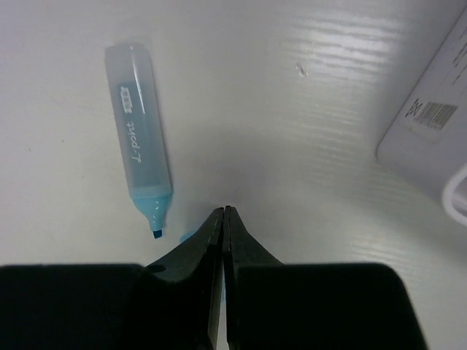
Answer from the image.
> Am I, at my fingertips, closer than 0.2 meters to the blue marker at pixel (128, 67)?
Yes
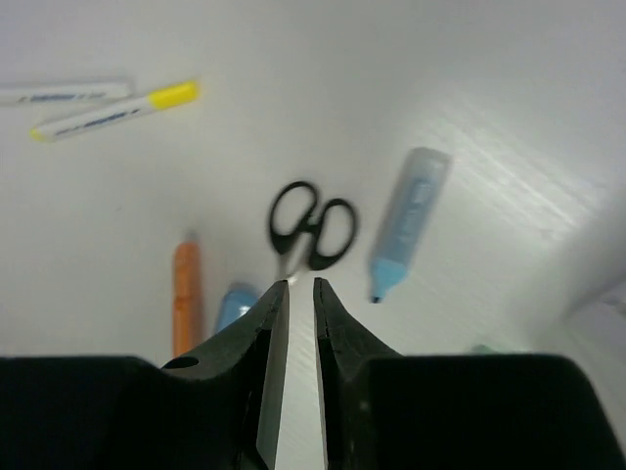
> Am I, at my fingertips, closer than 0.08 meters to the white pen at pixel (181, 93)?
No
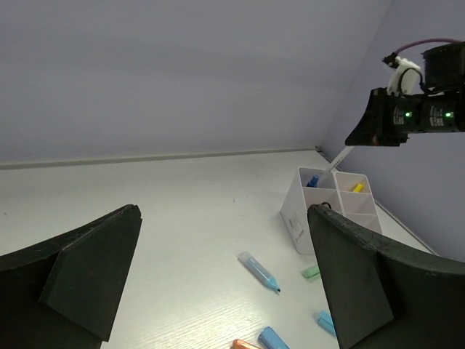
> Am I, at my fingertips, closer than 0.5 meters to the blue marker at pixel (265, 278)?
Yes
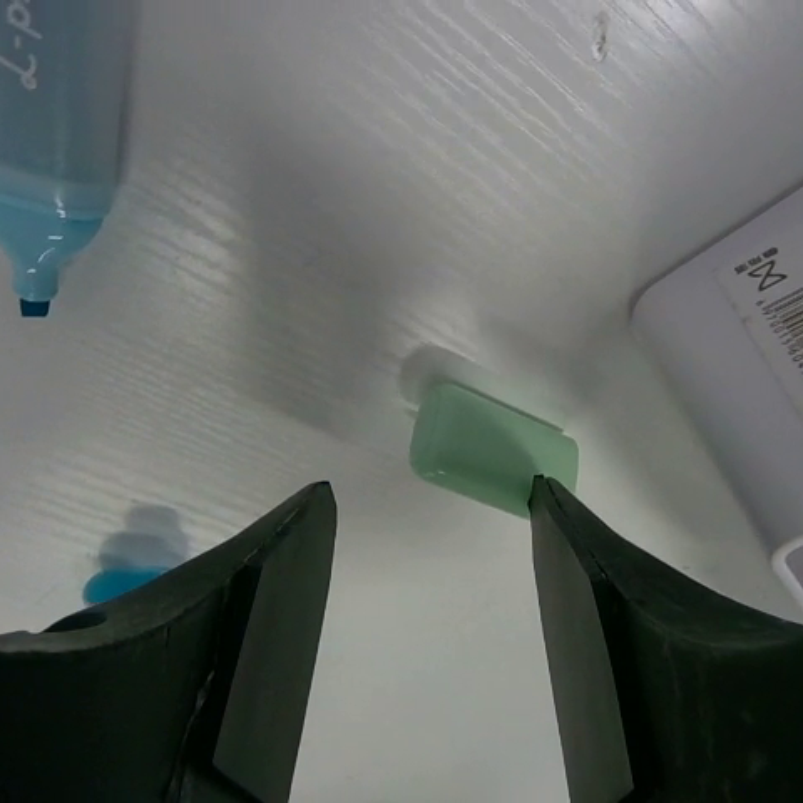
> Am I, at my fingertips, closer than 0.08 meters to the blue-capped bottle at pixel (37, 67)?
No
